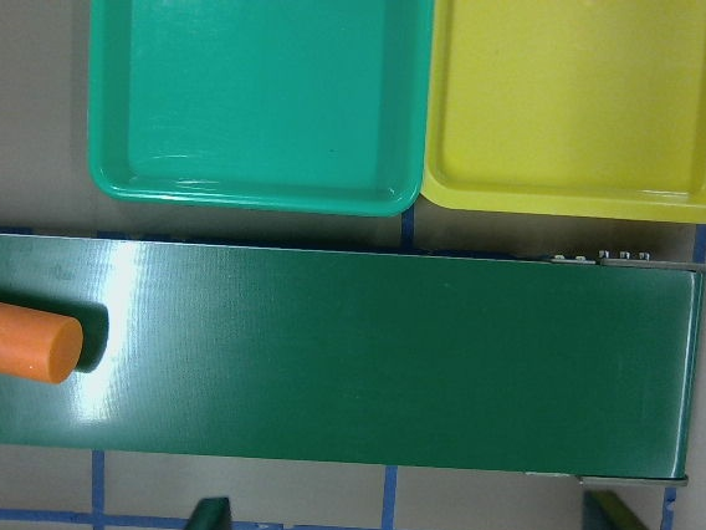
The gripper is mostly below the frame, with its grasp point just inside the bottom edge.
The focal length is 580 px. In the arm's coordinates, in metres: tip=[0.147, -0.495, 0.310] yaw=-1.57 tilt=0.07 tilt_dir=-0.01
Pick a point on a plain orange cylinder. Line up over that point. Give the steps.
Plain orange cylinder: pixel (5, 339)
Spot straight below the gripper: (378, 366)
Offset right in the picture ≈ -0.243 m
Offset up in the picture ≈ 0.028 m
Picture right, in the arm's axes = (cos(yaw), sin(yaw)) = (cos(-1.57), sin(-1.57)) = (0.001, -1.000)
Picture up, in the arm's axes = (-sin(yaw), cos(yaw)) = (1.000, 0.001)
Move = offset right × picture right + offset up × picture up = -0.243 × (0.001, -1.000) + 0.028 × (1.000, 0.001) = (0.028, 0.243) m
Target = tip + move = (0.147, -0.495) + (0.028, 0.243) = (0.175, -0.252) m
Length of the move = √(0.028² + 0.243²) = 0.245 m
Lined up before moving (within 0.02 m)? 0.245 ≥ 0.02, so no
